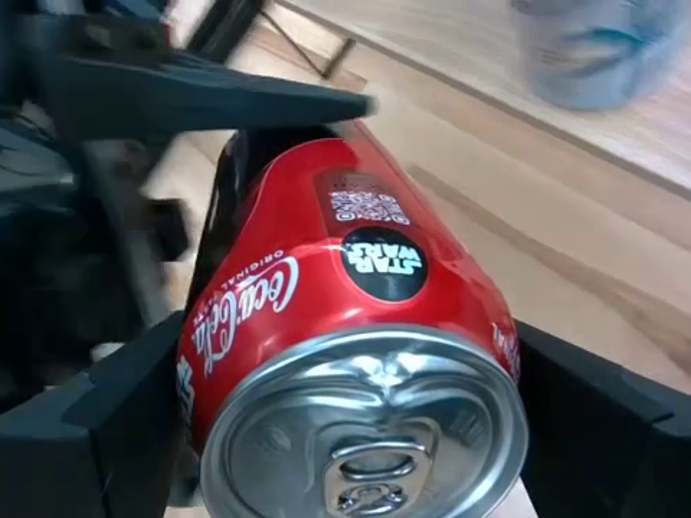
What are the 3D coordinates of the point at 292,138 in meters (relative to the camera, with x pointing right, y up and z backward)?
(-0.014, 0.032, -0.124)

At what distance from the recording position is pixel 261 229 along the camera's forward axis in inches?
3.12

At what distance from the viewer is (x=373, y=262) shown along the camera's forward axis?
0.223 feet

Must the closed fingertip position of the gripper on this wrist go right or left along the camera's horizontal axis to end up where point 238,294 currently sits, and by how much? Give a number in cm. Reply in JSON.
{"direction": "left", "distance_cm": 1.7}

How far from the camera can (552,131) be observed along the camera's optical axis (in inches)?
8.86

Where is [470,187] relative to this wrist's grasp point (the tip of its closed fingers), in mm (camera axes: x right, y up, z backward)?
(98, 75, -276)

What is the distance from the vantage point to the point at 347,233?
7.1cm

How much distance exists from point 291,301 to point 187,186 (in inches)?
20.77

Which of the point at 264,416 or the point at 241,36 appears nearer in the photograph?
the point at 264,416

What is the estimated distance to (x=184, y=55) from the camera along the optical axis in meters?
0.146

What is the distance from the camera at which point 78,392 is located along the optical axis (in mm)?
65

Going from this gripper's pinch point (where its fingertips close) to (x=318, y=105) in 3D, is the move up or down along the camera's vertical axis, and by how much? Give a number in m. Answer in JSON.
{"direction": "up", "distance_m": 0.057}

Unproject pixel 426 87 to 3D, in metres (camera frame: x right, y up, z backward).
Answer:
(0.072, 0.154, -0.426)

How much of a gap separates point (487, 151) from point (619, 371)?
0.331 meters

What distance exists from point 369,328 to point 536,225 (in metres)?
0.323

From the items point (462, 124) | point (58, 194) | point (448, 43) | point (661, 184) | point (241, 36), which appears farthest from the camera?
point (241, 36)

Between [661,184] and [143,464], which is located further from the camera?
[661,184]

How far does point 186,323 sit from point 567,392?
65 millimetres

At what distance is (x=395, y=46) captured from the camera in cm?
27.2

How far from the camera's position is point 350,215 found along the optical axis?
76 mm

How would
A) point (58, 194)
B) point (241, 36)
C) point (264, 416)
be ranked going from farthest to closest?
1. point (241, 36)
2. point (58, 194)
3. point (264, 416)

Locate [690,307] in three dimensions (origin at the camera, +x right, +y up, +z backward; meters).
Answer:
(0.209, -0.029, -0.302)

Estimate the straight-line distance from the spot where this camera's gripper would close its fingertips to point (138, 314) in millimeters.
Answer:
80

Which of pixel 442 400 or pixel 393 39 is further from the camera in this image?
pixel 393 39

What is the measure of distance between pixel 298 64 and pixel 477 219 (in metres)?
0.273

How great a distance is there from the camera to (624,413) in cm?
6.8
